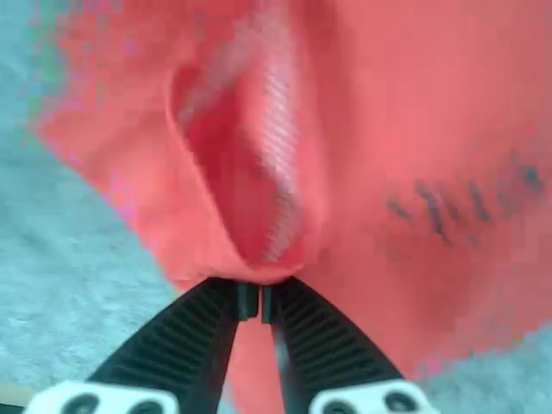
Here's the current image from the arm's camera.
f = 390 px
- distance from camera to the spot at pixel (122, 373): 0.08 metres
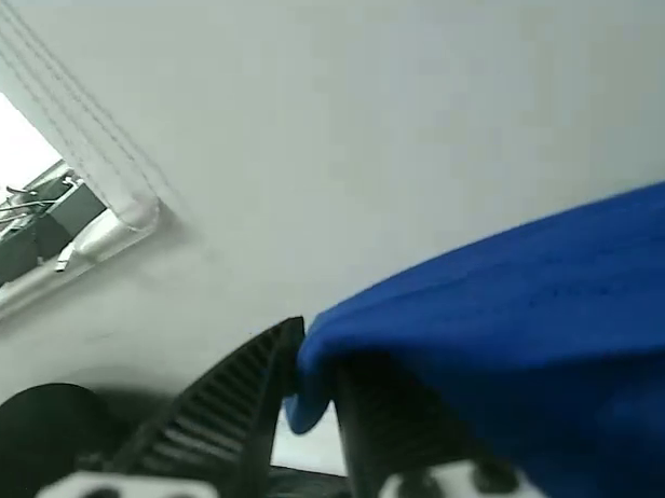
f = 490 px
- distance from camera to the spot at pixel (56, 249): 0.64 metres
